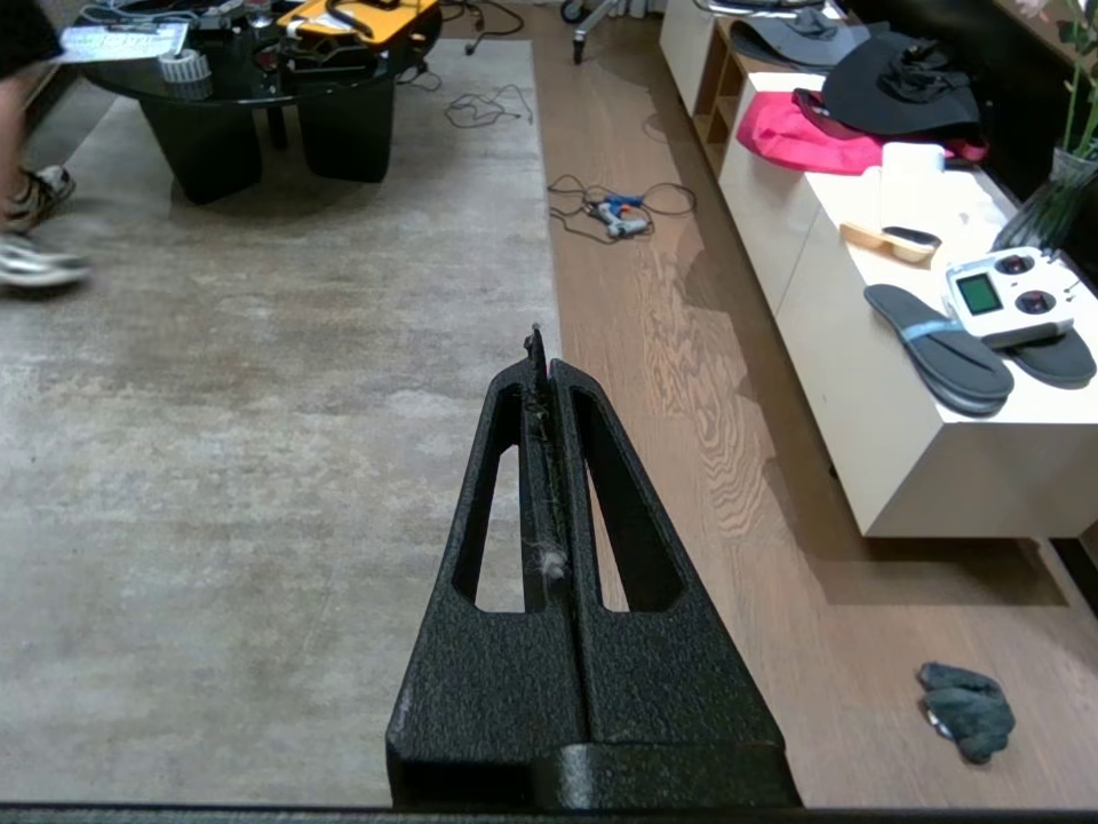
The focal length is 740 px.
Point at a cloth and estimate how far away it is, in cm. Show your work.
Pixel: (969, 710)
Endpoints: (938, 733), (991, 677)
Size in pixels = √((991 − 938)² + (733 − 677)²) = 77 px
True size ≈ 11.7 cm
Distance from the camera = focal length × true size ÷ size in pixels = 740 × 11.7 ÷ 77 = 112.4 cm
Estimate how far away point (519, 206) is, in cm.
207.3
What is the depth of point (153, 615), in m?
1.24
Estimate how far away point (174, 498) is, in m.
1.40
